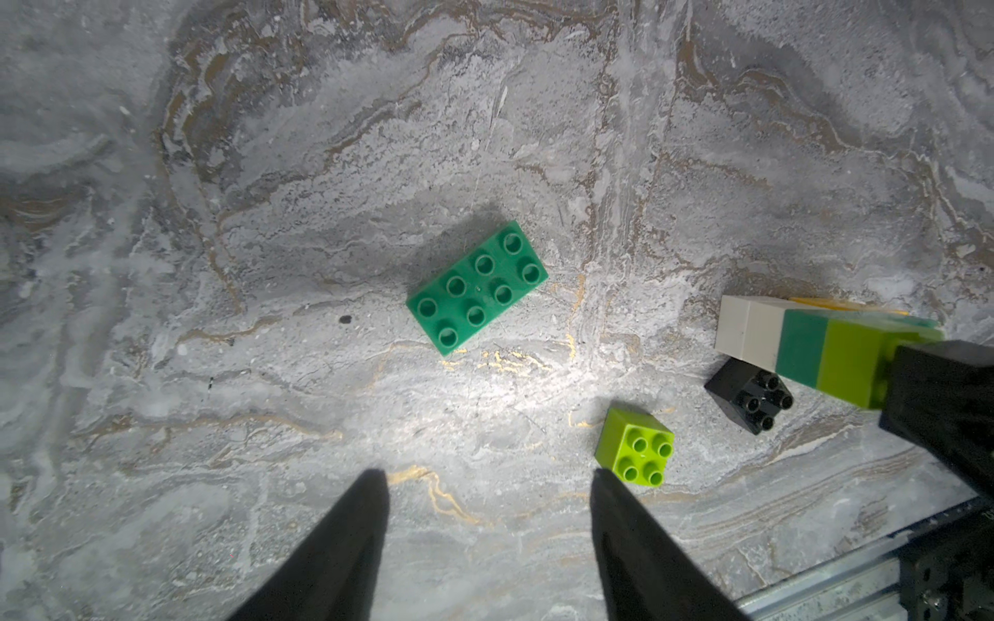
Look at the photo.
Prompt: If a level laser beam moves downward across the image from its top, which of the long green brick at 502,270 or the lime brick at 637,438 does it cross first?
Response: the long green brick

Prompt: Taking the gripper as zero, is the lime brick at 637,438's sideways error toward the camera's right or left?
Response: right

Prompt: Trimming the picture strip by strip from its bottom, does the lime brick at 637,438 survive longer than the long green brick at 502,270?
Response: no

